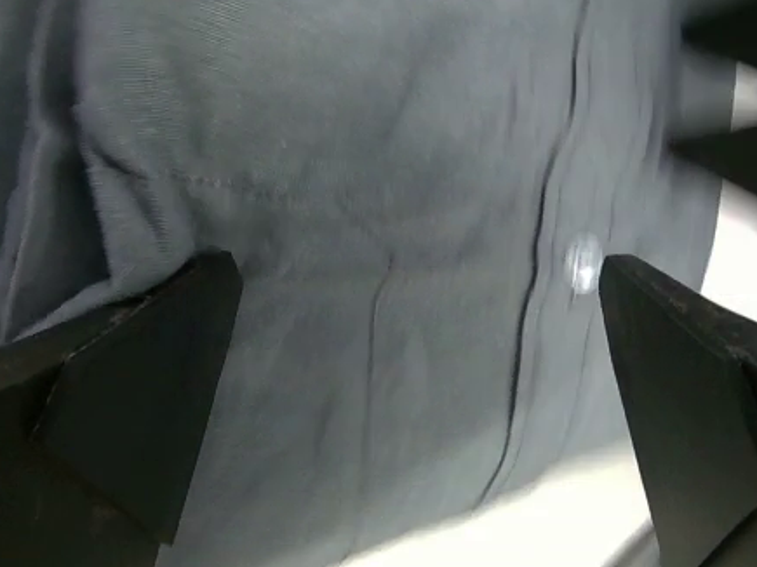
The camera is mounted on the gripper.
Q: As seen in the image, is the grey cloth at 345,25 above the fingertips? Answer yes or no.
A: Yes.
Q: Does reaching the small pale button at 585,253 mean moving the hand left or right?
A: I'd say right.
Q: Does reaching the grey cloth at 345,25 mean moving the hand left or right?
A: I'd say left.
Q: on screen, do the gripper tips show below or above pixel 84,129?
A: The gripper tips appear below pixel 84,129 in the photo.
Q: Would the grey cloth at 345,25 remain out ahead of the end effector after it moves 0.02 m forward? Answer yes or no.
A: yes
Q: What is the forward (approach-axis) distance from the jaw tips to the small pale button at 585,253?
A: Still 5.6 cm.
